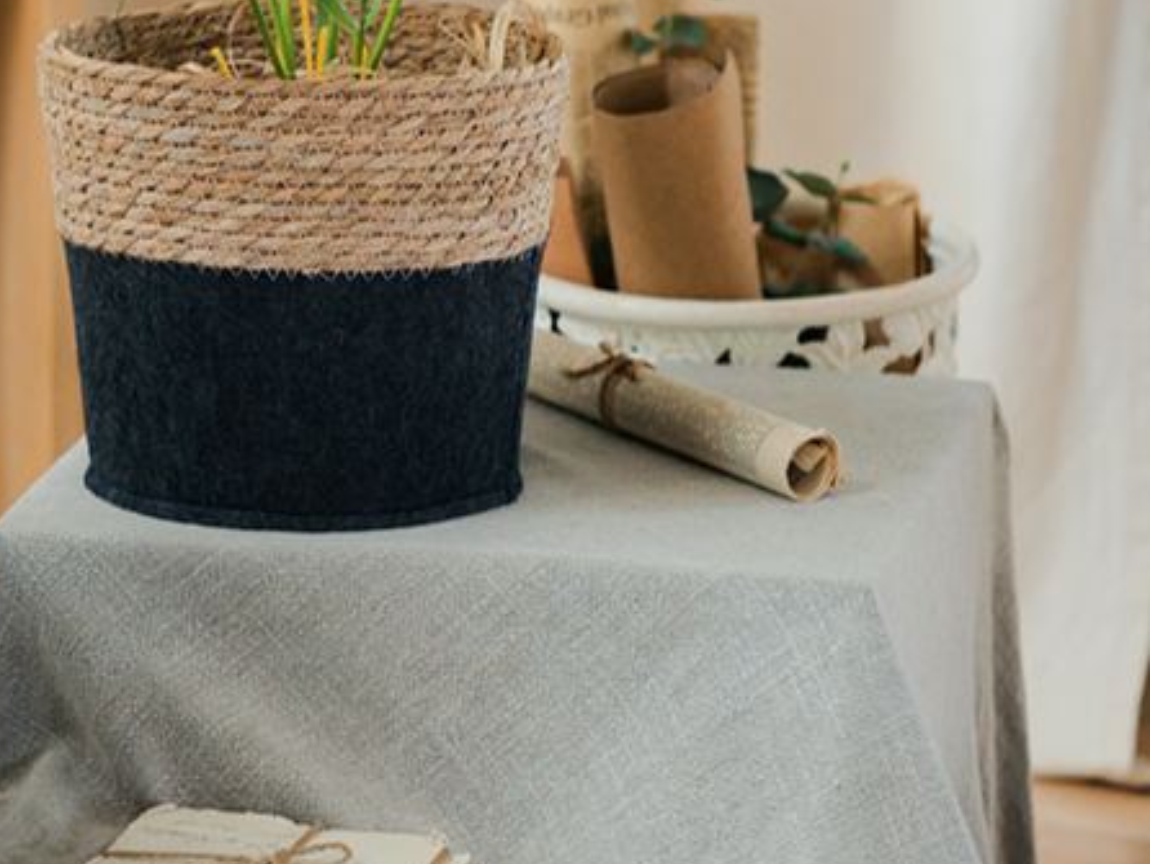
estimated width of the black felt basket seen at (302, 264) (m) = 0.21
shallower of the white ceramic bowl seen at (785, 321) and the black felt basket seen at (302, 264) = black felt basket
